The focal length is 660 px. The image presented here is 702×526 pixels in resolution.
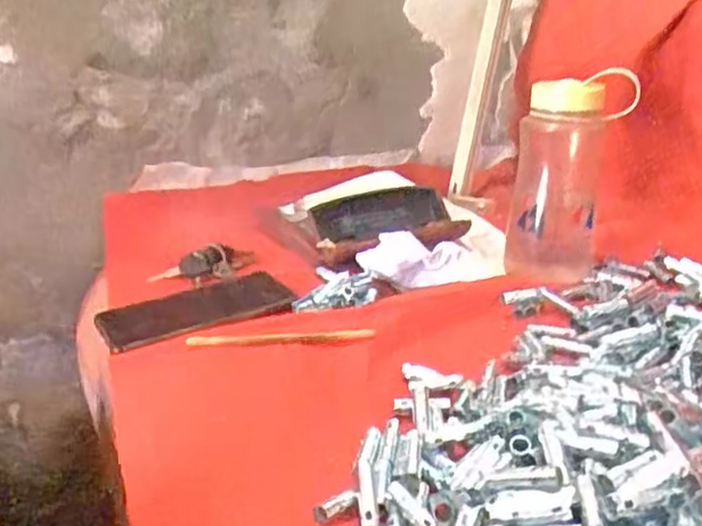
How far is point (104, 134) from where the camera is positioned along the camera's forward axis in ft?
2.44

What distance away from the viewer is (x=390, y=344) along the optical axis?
0.52m

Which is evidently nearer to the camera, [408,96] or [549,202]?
[549,202]

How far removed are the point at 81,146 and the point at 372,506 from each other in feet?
1.85

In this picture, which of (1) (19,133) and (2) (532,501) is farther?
(1) (19,133)

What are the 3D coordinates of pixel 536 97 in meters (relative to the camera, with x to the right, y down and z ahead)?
(0.181, -0.162, 0.643)

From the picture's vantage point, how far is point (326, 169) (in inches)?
33.65

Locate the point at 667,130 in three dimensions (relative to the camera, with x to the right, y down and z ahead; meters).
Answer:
(0.380, -0.159, 0.791)

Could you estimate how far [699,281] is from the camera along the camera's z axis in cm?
62.7

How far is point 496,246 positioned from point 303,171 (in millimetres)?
272

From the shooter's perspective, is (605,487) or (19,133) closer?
(605,487)

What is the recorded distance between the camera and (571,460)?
1.180ft

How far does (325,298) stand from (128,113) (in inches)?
13.76

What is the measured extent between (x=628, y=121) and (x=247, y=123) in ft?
1.55

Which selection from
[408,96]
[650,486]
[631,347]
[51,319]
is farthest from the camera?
[408,96]

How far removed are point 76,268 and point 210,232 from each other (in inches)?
6.43

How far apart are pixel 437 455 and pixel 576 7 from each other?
33.72 inches

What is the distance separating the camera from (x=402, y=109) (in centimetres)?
108.2

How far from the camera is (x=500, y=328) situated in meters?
0.57

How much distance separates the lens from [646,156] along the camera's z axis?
810 millimetres

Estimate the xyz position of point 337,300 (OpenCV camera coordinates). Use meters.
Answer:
(-0.012, 0.033, 0.583)

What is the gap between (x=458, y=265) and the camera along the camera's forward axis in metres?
0.63

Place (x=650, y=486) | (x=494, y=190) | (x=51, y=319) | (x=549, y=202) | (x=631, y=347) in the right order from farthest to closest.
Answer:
(x=494, y=190), (x=51, y=319), (x=549, y=202), (x=631, y=347), (x=650, y=486)
